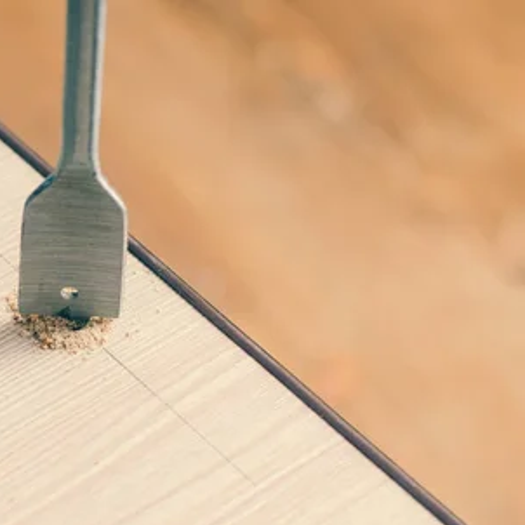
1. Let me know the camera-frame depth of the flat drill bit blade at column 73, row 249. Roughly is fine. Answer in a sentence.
The z-distance from the camera to the flat drill bit blade at column 73, row 249 is 18 inches.
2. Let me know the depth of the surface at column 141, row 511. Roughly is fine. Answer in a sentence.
The z-distance from the camera to the surface at column 141, row 511 is 17 inches.
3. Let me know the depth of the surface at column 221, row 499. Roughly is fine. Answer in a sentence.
The z-distance from the camera to the surface at column 221, row 499 is 17 inches.
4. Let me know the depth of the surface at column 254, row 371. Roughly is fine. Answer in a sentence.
The z-distance from the camera to the surface at column 254, row 371 is 18 inches.
